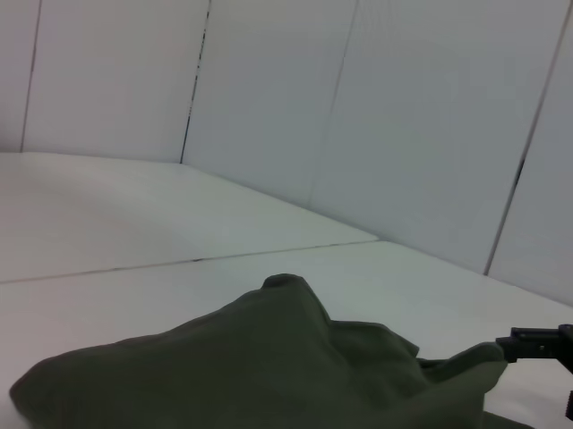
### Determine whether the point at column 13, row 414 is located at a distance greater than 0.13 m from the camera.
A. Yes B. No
A.

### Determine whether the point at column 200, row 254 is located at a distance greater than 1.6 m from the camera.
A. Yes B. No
B.

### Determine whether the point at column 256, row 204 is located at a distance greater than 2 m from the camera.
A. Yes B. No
B.

